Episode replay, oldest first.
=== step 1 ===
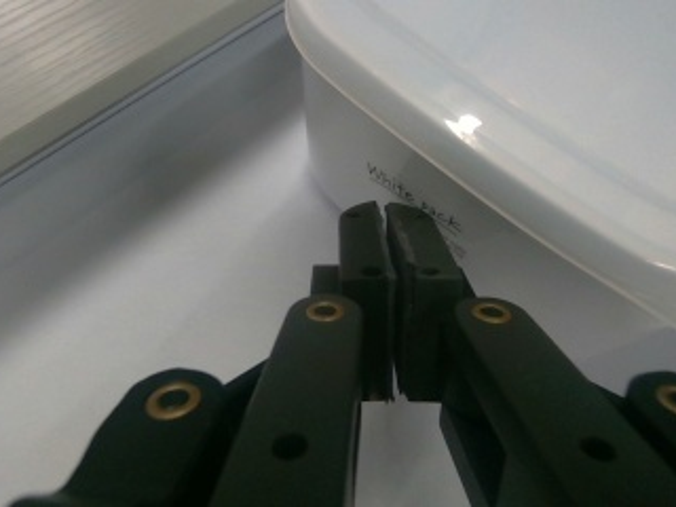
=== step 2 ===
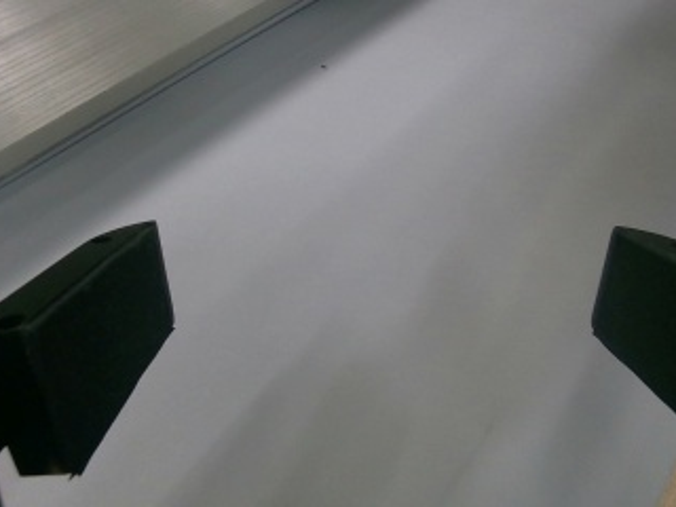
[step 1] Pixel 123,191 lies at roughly 14.2 cm from the camera.
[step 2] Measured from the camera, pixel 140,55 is 20.6 cm away.
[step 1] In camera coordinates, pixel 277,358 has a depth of 6.8 cm.
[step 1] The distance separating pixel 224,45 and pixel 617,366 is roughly 16.3 cm.
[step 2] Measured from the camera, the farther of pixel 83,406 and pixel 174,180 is pixel 174,180.
